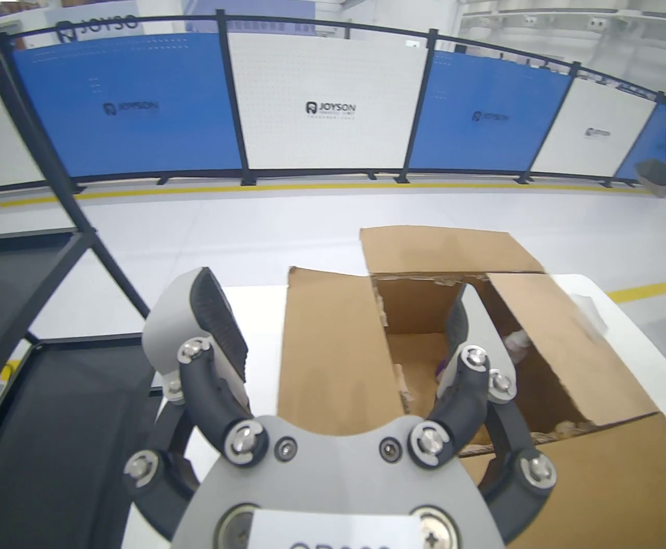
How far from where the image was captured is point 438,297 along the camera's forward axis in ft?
1.35

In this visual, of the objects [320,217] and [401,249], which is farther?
[320,217]

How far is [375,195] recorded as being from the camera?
2194 mm

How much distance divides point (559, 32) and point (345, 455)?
3.84 metres

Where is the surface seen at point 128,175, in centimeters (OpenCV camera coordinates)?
(-180.6, -85.7, 204.4)

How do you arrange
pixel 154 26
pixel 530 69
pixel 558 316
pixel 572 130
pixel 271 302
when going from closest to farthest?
pixel 558 316, pixel 271 302, pixel 154 26, pixel 530 69, pixel 572 130

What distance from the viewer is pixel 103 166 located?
1946mm

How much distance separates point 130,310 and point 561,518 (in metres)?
1.53

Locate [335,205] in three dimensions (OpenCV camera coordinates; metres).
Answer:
(-0.014, -0.573, 2.040)

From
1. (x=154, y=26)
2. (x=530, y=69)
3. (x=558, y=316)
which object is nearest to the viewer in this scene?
(x=558, y=316)

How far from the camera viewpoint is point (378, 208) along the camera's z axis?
2.04m

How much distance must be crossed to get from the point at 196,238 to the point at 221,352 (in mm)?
1814

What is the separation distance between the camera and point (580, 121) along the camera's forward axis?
2.19 meters

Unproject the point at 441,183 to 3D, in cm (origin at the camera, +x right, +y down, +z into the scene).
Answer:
(102.9, -91.6, 244.7)

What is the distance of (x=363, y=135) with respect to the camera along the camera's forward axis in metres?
2.15

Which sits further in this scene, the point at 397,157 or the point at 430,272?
the point at 397,157

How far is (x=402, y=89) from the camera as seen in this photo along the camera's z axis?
6.366 feet

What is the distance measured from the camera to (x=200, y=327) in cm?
7.8

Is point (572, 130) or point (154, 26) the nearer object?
point (154, 26)

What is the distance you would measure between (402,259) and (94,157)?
2731 mm

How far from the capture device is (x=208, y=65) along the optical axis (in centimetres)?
164.7

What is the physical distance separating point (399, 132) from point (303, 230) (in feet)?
4.25

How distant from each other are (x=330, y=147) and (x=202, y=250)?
4.629ft
